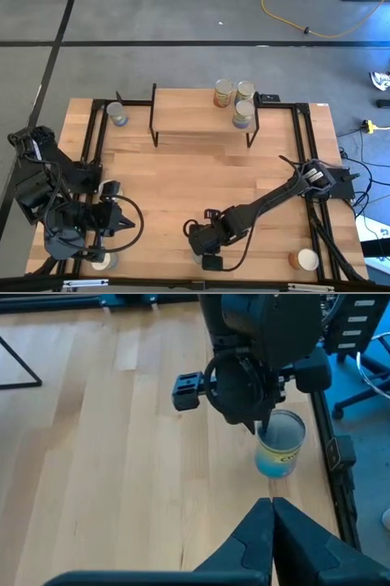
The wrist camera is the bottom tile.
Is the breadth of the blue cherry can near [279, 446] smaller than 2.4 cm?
No.
